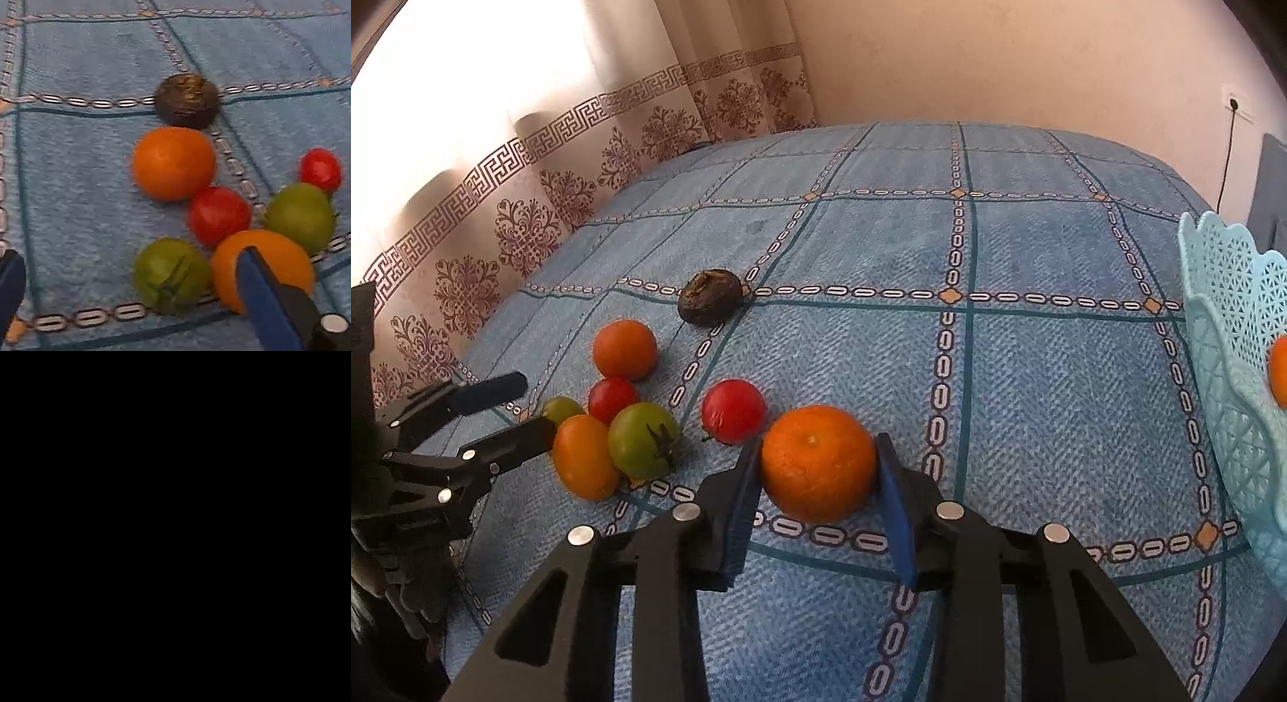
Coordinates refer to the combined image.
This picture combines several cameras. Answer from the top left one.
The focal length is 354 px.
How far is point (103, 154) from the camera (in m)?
0.188
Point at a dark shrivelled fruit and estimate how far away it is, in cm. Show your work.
Location: (187, 101)
Endpoints: (153, 95), (221, 105)
Size in the image = √((221 - 153)² + (105 - 95)²) = 69 px
Actual size ≈ 4.2 cm
Distance = focal length × actual size / size in the image = 354 × 4.2 / 69 = 21.5 cm
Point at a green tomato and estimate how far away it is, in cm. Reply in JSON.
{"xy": [170, 281], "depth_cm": 11.9}
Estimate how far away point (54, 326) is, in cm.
12.3
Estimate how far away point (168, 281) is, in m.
0.119
